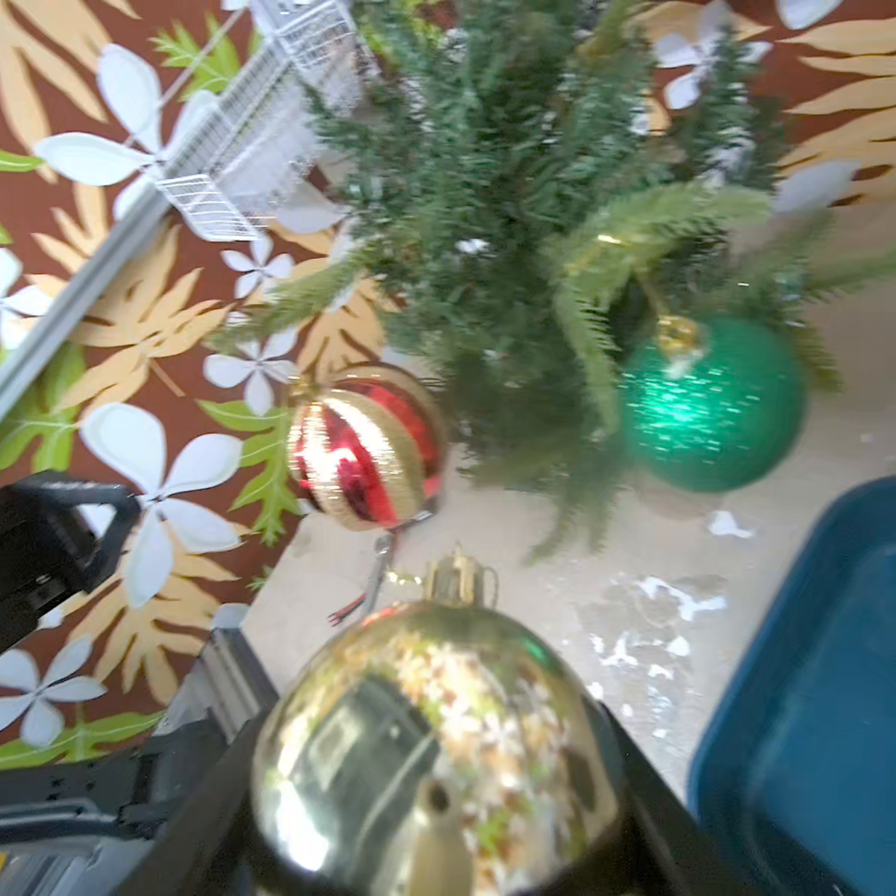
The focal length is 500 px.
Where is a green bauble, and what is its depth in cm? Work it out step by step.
Position in the image: (717, 402)
Opposite edges: (713, 319), (715, 490)
Apparent size = sqrt((715 - 713)^2 + (490 - 319)^2) = 171 px
Physical size ≈ 5.2 cm
Distance = focal length * physical size / apparent size = 500 * 5.2 / 171 = 15.2 cm
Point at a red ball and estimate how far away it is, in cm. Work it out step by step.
Position in the image: (368, 431)
Opposite edges: (306, 495), (434, 403)
Apparent size = sqrt((434 - 306)^2 + (495 - 403)^2) = 158 px
Physical size ≈ 6.8 cm
Distance = focal length * physical size / apparent size = 500 * 6.8 / 158 = 21.5 cm
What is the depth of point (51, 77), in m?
0.566
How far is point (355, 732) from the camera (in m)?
0.065
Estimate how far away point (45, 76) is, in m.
0.563
